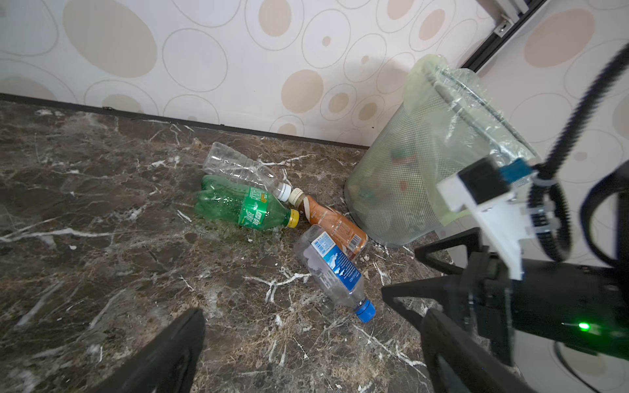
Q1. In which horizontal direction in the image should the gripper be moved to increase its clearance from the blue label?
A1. Left.

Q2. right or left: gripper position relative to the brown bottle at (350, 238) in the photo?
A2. Left.

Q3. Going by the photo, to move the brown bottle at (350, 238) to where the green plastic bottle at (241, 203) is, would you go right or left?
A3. Left.

